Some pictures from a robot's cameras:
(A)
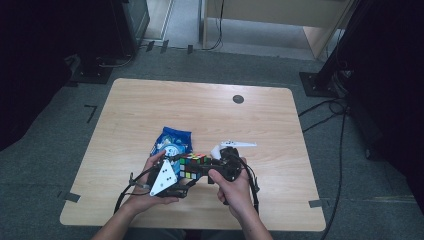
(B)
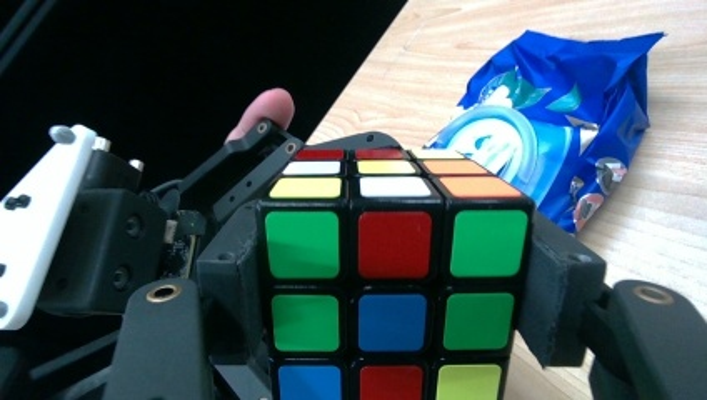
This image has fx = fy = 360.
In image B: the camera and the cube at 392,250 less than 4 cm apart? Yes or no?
No
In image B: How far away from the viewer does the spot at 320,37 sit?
93.9 cm, roughly.
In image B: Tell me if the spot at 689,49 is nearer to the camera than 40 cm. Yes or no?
Yes
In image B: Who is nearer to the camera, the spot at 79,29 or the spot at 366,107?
The nearer one is the spot at 366,107.
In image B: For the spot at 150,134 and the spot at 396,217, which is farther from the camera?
My answer is the spot at 150,134.
